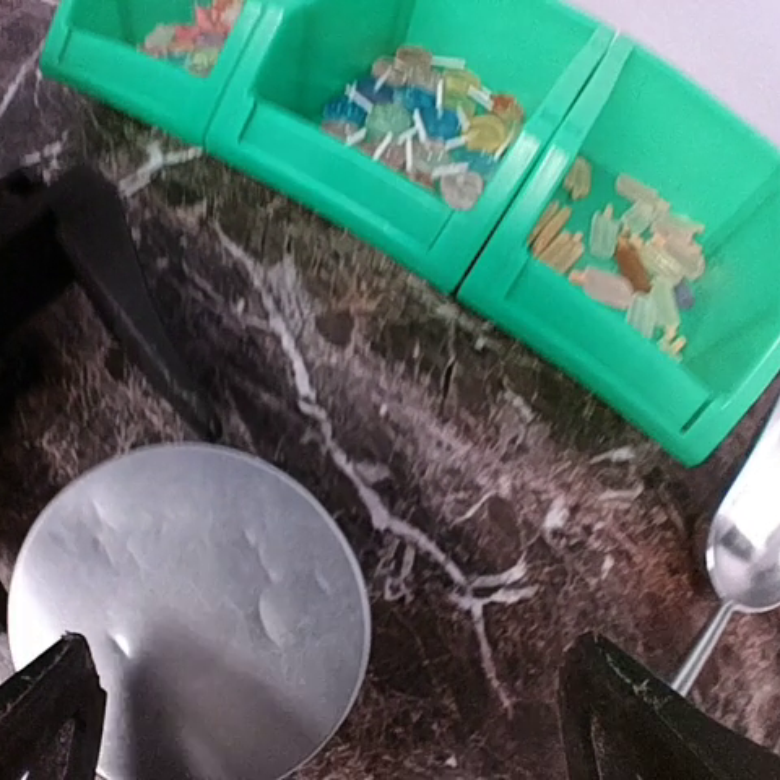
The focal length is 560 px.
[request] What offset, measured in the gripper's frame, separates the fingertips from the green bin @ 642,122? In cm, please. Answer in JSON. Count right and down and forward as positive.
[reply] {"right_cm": 17.0, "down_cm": -11.3, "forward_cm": 22.6}
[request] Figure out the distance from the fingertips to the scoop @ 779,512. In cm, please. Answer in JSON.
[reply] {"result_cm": 20.2}
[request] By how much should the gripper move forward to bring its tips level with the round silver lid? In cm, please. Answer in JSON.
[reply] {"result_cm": 2.0}
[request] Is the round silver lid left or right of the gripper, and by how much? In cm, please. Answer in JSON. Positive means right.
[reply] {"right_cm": -2.6}
